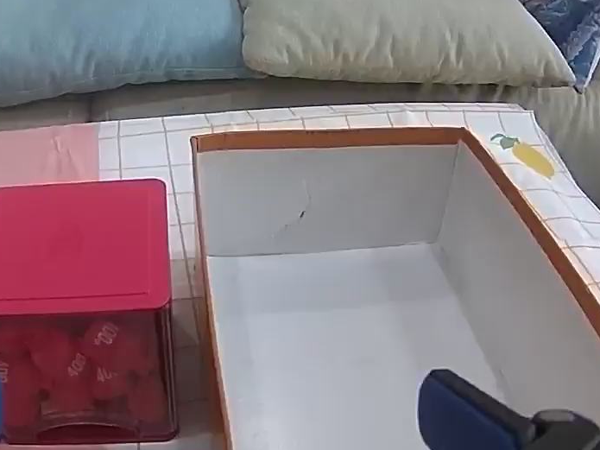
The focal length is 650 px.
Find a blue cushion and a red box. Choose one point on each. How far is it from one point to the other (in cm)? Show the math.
Blue cushion: pixel (38, 17), depth ≈ 74.2 cm
Red box: pixel (61, 286), depth ≈ 33.0 cm
Gap across the image ≈ 31.0 cm
Depth gap = 74.2 - 33.0 = 41.2 cm
Straight-line distance = √(gap across the image² + depth gap²) = √(31.0² + 41.2²) = 51.6 cm
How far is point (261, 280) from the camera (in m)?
0.50
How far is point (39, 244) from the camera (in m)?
0.36
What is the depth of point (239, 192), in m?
0.48
